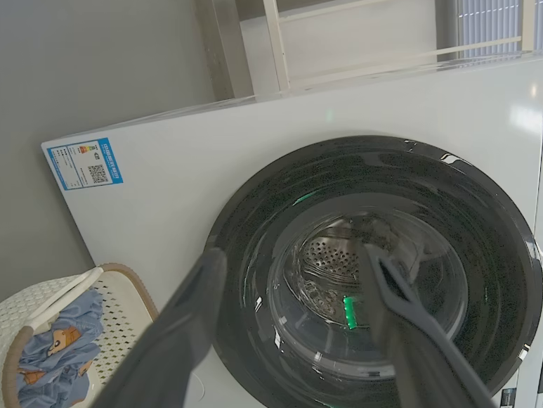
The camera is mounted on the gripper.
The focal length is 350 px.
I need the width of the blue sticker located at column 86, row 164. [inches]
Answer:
Probably around 2.5 inches.
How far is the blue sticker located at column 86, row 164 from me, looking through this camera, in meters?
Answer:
Depth: 0.485 meters.
